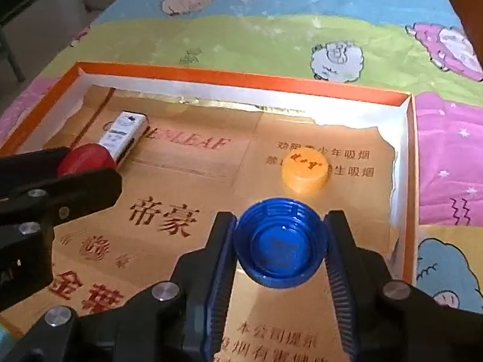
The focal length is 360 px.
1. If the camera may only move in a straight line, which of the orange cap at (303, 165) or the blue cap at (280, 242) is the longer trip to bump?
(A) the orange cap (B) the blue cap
(A)
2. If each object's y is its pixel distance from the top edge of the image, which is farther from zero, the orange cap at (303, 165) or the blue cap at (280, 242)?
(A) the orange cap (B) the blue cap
(B)
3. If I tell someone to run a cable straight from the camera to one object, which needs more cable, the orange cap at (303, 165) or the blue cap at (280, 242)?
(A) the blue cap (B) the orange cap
(B)
